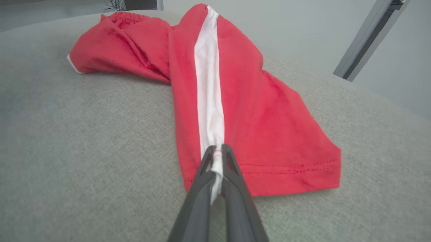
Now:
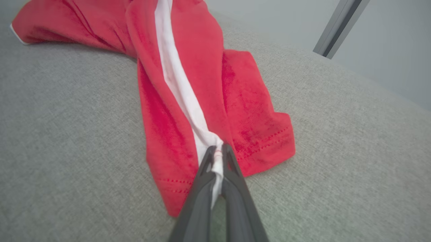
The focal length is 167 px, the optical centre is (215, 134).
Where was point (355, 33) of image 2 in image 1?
[378, 55]
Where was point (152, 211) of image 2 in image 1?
out of view
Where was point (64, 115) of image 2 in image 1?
[127, 148]
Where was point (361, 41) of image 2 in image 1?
[384, 64]
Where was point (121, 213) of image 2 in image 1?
out of view
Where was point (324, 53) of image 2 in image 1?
[346, 75]
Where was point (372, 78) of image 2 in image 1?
[397, 100]
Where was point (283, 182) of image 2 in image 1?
[343, 225]
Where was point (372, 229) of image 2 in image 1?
out of view
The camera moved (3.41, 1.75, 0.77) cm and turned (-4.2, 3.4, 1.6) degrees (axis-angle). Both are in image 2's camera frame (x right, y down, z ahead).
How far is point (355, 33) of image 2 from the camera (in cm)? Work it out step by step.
In image 1: (378, 55)
Lens distortion: too large to triangulate
Estimated depth ≈ 46.3 cm
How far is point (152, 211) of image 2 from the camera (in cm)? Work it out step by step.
In image 1: out of view, so can't triangulate
Estimated depth ≈ 8.9 cm
